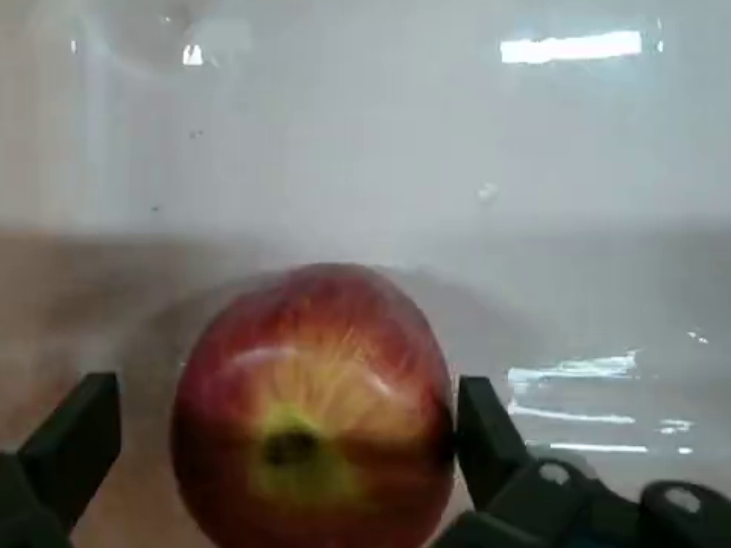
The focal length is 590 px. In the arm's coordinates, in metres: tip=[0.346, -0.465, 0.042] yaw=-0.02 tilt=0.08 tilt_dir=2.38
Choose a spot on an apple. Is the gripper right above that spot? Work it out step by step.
Apple: at (313, 407)
Spot straight below the gripper: (291, 386)
Error right in the picture ≈ 0.008 m
Error up in the picture ≈ 0.005 m (measured parallel to the ground, though from here the point appears below the landing spot)
Picture right, in the arm's axes = (cos(yaw), sin(yaw)) = (cos(-0.02), sin(-0.02)) = (1.000, -0.020)
Picture up, in the arm's axes = (-sin(yaw), cos(yaw)) = (0.020, 1.000)
Move = error right · picture right + error up · picture up = 0.008 · (1.000, -0.020) + 0.005 · (0.020, 1.000) = (0.008, 0.005) m
Target = tip + move = (0.346, -0.465) + (0.008, 0.005) = (0.354, -0.460) m
Distance to move = √(0.008² + 0.005²) = 0.009 m
Lined up (within 0.02 m)? 0.009 < 0.02, so yes
